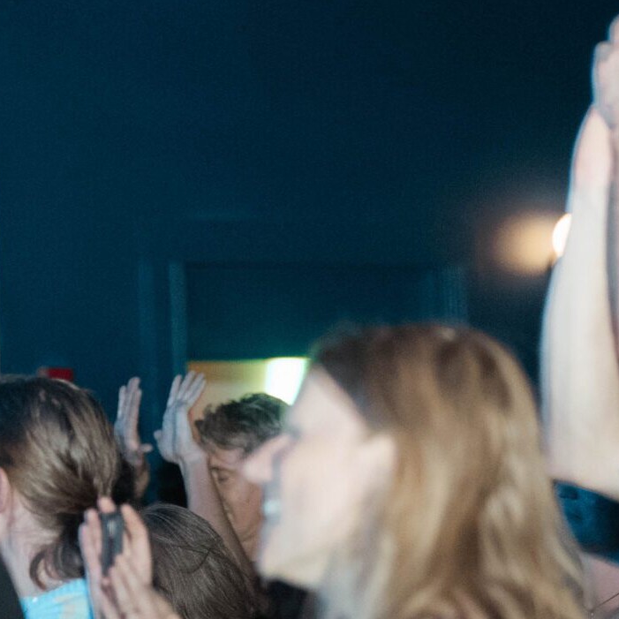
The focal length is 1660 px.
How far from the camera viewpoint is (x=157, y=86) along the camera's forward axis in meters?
5.66

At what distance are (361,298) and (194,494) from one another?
195 centimetres

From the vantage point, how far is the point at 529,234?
616 cm

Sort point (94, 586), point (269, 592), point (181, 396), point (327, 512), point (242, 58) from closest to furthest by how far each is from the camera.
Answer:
point (327, 512)
point (94, 586)
point (269, 592)
point (181, 396)
point (242, 58)

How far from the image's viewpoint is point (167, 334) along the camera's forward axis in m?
5.55

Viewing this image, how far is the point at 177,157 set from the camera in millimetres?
5659

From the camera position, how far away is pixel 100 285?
5499 mm

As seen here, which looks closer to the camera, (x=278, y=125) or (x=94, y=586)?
(x=94, y=586)

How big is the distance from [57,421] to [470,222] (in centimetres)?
352

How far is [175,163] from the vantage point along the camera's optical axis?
5.66m

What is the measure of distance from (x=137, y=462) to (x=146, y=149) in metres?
1.48

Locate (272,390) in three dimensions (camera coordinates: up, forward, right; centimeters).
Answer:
(-29, 583, -13)

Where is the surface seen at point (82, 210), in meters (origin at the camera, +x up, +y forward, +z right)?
(0.32, 5.50, -0.75)

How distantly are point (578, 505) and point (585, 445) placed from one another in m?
1.33

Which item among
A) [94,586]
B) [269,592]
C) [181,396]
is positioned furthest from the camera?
[181,396]

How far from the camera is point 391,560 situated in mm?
1548

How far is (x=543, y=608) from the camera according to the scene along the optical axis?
1575mm

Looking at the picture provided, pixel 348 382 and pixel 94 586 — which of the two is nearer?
pixel 348 382

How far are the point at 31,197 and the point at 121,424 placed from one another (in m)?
0.95

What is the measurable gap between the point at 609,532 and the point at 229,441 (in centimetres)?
143

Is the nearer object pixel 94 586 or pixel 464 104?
pixel 94 586

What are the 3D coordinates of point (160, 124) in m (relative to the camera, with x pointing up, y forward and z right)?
(0.62, 5.65, -0.50)

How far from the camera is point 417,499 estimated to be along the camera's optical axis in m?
1.58
